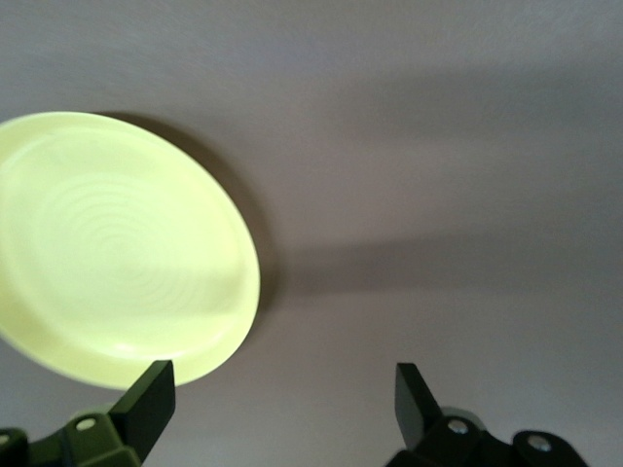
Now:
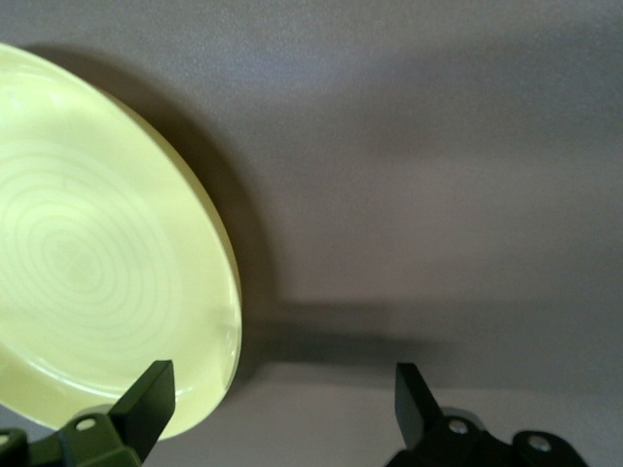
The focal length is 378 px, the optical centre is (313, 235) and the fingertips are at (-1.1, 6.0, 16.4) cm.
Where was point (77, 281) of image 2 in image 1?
[124, 270]
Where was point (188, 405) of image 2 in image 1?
[216, 350]
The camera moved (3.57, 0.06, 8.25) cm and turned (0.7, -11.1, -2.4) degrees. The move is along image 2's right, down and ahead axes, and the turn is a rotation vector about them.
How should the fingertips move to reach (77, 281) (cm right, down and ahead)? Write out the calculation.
Match in image 1: (124, 270)
Lens distortion: small
Corrected for the turn = (124, 270) rotated by (-0.7, 11.1, 2.4) degrees = (207, 266)
Shift in x = 207 − 77 = 130 px
Pixels from centre = 207 − 313 = -106 px
Depth = (focal length × move right − pixels from centre × move ahead) ÷ shift = (378 × 3.57 − (-106) × 8.25) ÷ 130 = (1349.46 − (-874.5)) ÷ 130 = 2223.96 ÷ 130 = 17.1 cm
Right of the camera = (x − centre x) × depth ÷ focal length = (77 − 313) × 17.1 ÷ 378 = -10.7 cm
Down from the camera = (y − centre y) × depth ÷ focal length = (281 − 235) × 17.1 ÷ 378 = 2.1 cm
Offset = (right, down, depth) − fingertips = (-10.7, 2.1, 17.1) − (-1.1, 6.0, 16.4) = (-9.6, -3.9, 0.7) cm
Between the fingers? no
